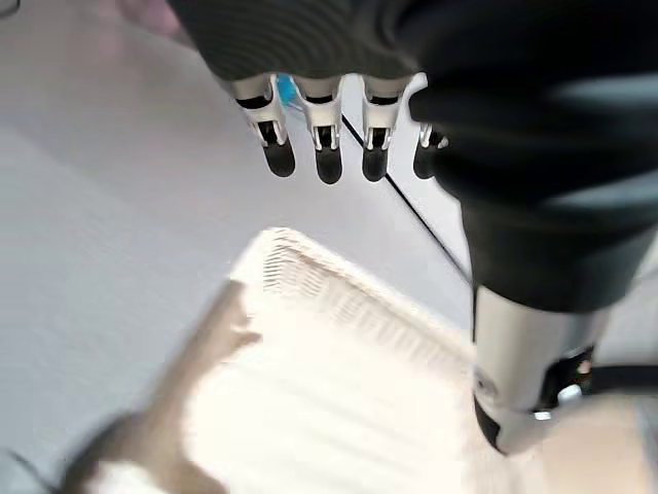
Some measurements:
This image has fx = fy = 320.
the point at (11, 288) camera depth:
11 in
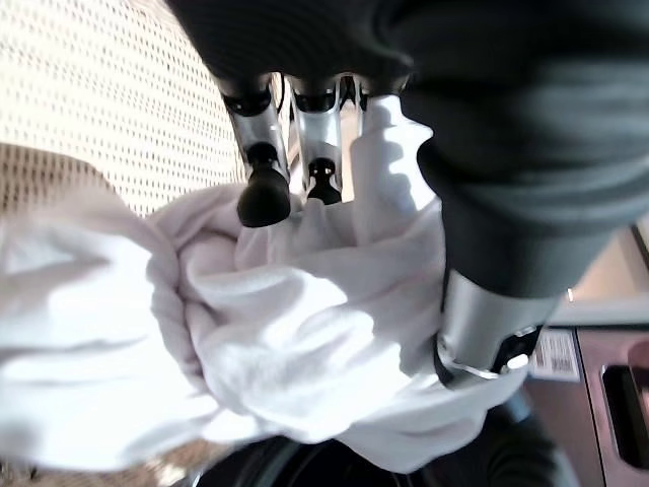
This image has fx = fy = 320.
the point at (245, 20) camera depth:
3 in
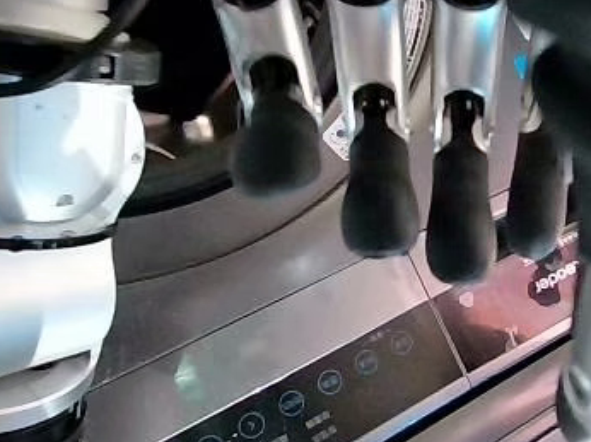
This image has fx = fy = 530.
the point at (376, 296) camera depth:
17 in
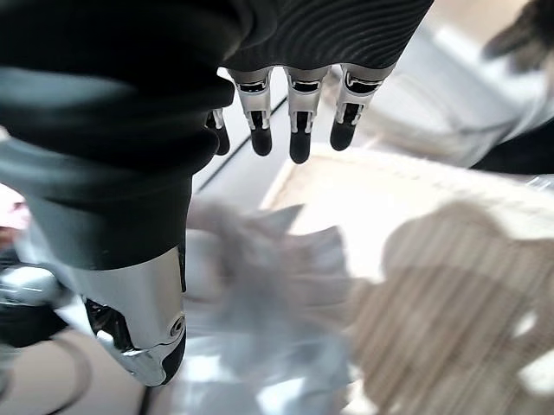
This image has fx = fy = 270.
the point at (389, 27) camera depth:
3 in
